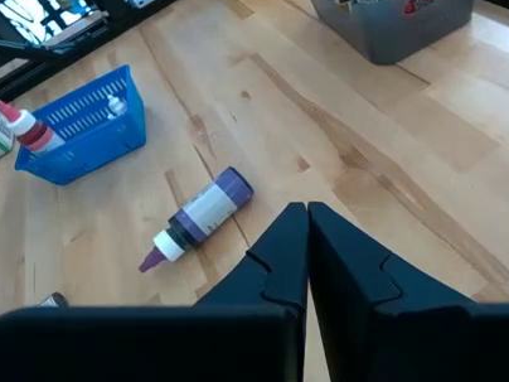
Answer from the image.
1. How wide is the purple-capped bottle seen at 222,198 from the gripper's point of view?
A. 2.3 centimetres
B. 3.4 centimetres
B
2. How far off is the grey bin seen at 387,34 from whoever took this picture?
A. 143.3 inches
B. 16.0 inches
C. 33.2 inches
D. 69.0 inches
B
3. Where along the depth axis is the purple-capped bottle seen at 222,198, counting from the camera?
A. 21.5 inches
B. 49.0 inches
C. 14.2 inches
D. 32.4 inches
C
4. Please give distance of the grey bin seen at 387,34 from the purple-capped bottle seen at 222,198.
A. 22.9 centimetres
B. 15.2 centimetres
A
